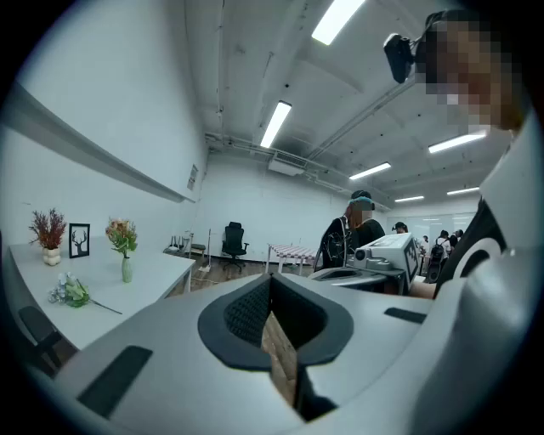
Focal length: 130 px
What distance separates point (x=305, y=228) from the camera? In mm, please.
3963
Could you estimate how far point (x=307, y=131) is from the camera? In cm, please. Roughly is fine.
251
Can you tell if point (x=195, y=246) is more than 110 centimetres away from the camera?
yes
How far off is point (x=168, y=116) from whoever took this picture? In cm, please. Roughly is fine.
113
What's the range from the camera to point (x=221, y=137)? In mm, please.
2617
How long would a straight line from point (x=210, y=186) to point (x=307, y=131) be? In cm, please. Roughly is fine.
280
